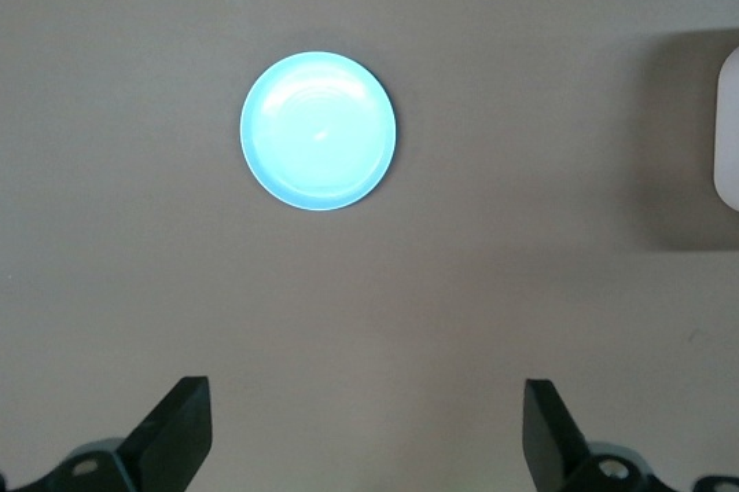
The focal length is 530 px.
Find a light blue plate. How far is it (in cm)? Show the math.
Location: (317, 120)
Edge pixels: (317, 52), (317, 209)
Size in the image = 209 - 52 = 157 px
True size ≈ 18.3 cm
Depth = focal length * true size / size in the image = 530 * 18.3 / 157 = 61.8 cm
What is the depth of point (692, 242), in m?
0.638
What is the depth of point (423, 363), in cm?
68.3
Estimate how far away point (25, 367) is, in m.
0.716
